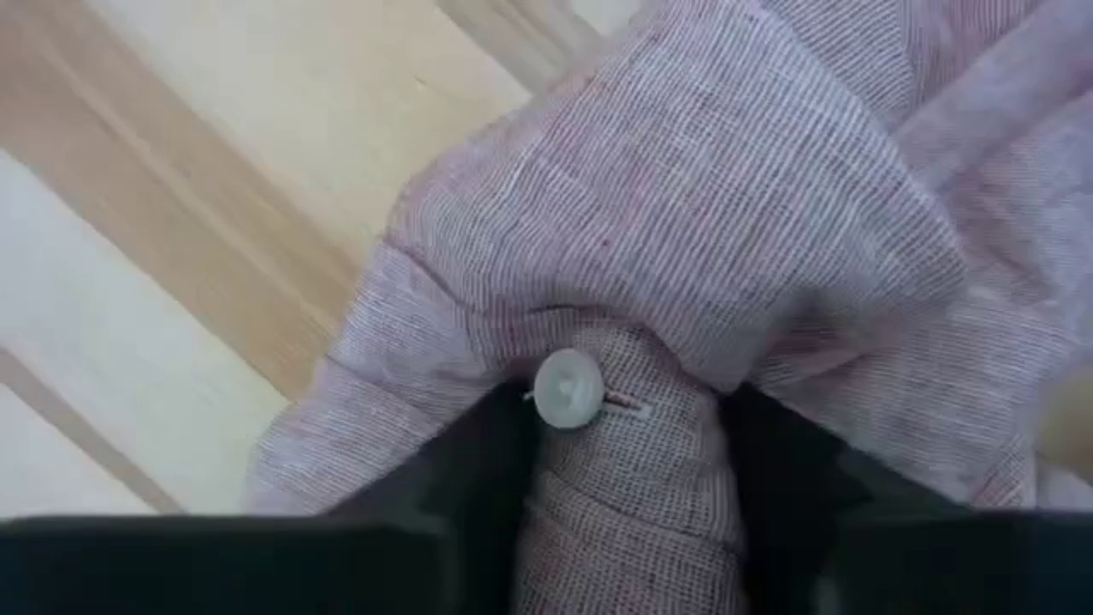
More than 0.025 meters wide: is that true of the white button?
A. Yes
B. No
B.
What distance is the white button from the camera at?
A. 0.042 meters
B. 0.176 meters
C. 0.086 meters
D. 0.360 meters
C.
